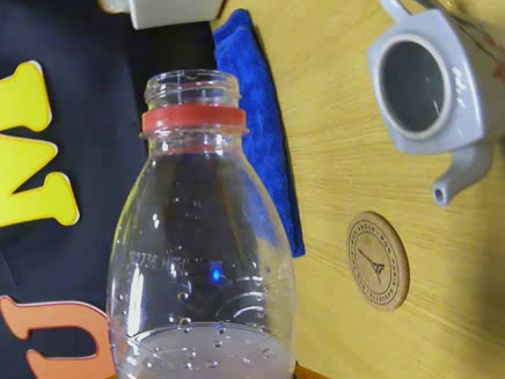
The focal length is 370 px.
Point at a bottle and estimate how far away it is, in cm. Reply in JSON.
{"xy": [199, 312], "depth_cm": 9.3}
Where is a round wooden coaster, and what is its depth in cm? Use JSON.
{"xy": [375, 248], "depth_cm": 35.9}
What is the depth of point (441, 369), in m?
0.267
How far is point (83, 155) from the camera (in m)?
0.584
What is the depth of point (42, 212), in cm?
59.7
